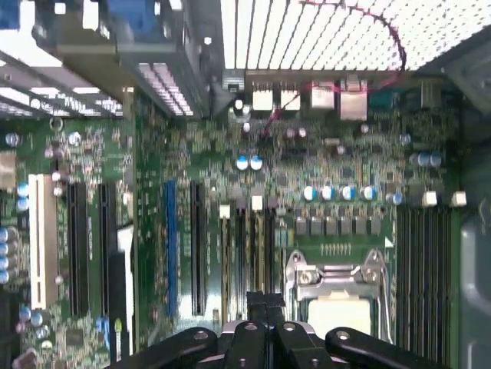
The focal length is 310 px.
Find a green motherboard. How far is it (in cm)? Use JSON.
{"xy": [224, 207], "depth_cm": 19.2}
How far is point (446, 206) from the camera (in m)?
0.204
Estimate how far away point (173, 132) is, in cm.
20.9
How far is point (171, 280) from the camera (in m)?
0.203
